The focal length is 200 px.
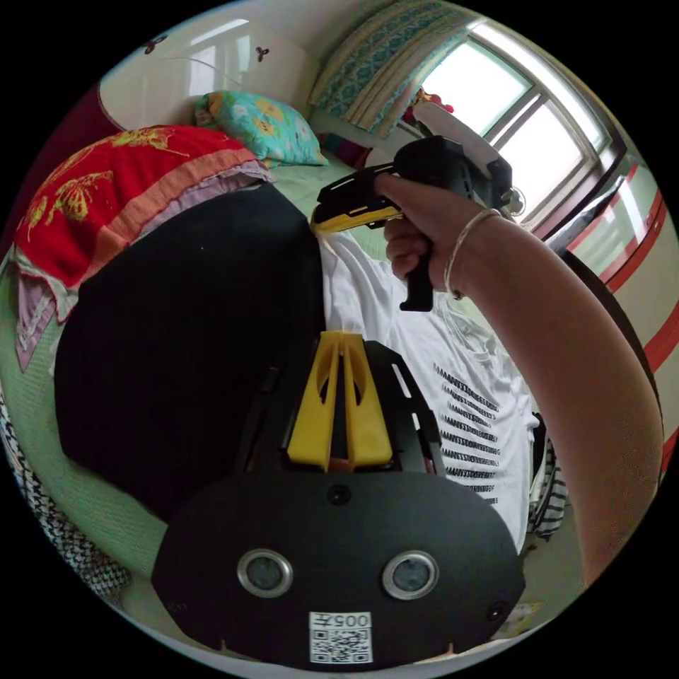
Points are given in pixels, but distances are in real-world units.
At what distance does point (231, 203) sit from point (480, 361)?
2.179 feet

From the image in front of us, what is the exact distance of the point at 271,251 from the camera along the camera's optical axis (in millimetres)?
218

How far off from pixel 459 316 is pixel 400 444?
57.8 cm

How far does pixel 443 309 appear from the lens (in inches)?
19.74

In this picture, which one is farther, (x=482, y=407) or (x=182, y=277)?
(x=482, y=407)

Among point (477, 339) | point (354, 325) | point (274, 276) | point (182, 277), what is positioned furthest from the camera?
point (477, 339)

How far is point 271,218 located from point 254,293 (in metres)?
0.14

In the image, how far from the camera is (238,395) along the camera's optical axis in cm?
15.3

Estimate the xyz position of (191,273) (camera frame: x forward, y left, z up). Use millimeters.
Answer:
(147, 143, 66)

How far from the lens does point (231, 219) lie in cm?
18.9

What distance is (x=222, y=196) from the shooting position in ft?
0.60

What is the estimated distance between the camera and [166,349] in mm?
123

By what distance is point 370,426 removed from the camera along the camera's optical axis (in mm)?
72

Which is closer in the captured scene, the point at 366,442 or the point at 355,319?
the point at 366,442

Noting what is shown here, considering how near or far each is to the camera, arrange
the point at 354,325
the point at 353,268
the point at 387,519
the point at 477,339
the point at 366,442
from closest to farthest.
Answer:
the point at 387,519 → the point at 366,442 → the point at 354,325 → the point at 353,268 → the point at 477,339

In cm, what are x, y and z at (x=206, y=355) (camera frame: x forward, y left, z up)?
(14.5, 11.5, -0.9)

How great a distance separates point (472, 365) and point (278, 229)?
0.53m

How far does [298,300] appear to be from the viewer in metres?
0.22

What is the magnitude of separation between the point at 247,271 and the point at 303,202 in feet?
1.55

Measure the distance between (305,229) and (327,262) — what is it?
0.09 m

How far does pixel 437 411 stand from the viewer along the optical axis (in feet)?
1.11

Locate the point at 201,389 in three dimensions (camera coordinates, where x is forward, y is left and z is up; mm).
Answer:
(135, 115, -37)

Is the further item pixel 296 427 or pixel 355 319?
pixel 355 319
